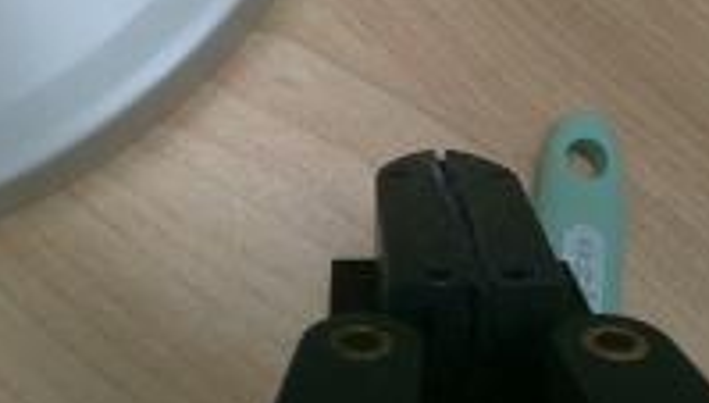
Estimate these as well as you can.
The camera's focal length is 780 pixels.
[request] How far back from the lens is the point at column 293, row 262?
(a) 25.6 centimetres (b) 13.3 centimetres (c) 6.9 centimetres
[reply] (b)
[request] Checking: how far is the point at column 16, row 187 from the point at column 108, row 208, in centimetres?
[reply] 1.5 centimetres.
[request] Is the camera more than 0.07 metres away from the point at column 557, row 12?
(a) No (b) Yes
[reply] (b)
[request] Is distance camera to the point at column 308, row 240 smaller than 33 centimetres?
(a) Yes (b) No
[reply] (a)
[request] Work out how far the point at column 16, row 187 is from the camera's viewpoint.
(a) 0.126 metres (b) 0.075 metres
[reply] (a)
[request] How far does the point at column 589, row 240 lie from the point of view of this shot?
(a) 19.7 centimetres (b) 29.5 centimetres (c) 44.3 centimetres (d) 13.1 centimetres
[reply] (d)
